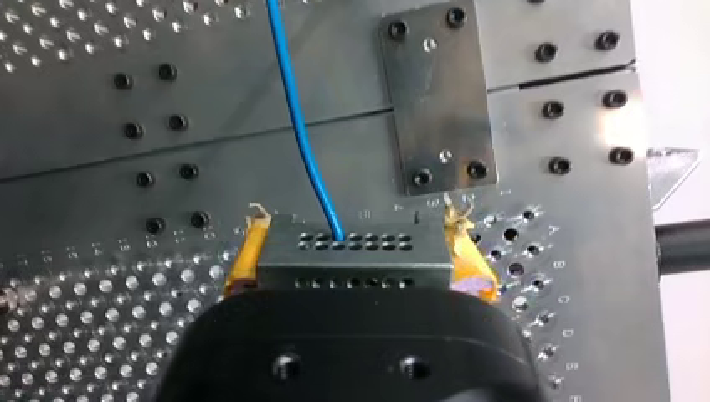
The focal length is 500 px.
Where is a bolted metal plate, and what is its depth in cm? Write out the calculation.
Location: (429, 34)
Edges: (393, 104), (485, 90)
Apparent size = √((485 - 393)² + (104 - 90)²) = 93 px
Physical size ≈ 4.9 cm
Depth = focal length × physical size / apparent size = 500 × 4.9 / 93 = 26.3 cm
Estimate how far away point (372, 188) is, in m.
0.291
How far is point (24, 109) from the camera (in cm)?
32.7
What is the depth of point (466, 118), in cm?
27.2
